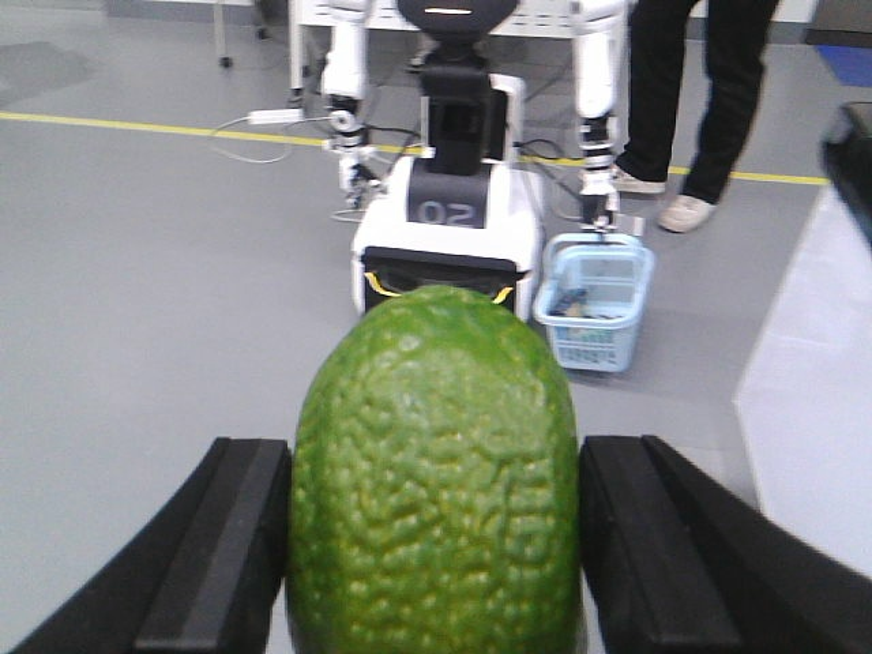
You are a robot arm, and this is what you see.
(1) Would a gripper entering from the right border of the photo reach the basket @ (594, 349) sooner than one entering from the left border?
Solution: Yes.
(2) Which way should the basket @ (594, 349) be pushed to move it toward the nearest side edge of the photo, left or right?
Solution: Right.
